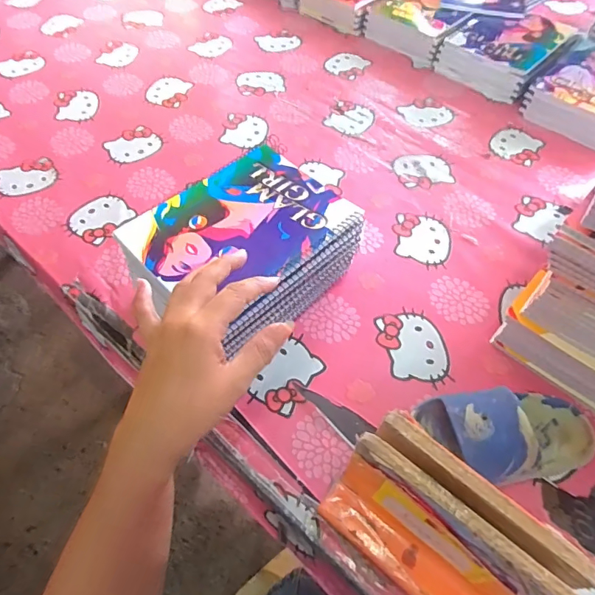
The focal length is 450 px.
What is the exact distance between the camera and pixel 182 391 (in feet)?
0.881

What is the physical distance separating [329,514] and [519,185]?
1.689 feet

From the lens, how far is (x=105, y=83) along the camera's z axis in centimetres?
75.4

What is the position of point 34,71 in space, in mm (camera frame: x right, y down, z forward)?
(-457, -390, 773)

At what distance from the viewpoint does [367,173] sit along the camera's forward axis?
0.651 metres

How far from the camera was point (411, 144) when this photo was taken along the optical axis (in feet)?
2.248

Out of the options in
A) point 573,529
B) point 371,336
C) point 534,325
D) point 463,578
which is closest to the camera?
point 463,578

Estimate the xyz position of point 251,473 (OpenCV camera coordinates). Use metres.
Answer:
(-0.042, 0.161, 0.408)

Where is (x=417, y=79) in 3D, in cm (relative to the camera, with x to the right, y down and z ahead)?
(20.5, -37.3, 79.3)

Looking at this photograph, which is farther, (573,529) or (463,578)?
(573,529)

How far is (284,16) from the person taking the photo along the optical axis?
2.989 ft

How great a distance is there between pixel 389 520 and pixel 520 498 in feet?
0.399

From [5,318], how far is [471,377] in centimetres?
151.1

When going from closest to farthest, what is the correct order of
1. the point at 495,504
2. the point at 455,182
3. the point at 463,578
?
the point at 495,504, the point at 463,578, the point at 455,182

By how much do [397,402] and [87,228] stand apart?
42.9cm

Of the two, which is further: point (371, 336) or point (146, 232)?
point (371, 336)

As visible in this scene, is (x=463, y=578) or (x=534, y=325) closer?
(x=463, y=578)

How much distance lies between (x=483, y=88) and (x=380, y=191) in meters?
0.320

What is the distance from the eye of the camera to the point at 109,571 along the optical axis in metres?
0.290

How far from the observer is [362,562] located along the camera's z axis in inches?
14.70

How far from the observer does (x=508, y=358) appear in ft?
1.600

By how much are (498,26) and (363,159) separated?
1.314 feet

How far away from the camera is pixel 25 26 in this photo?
33.47 inches
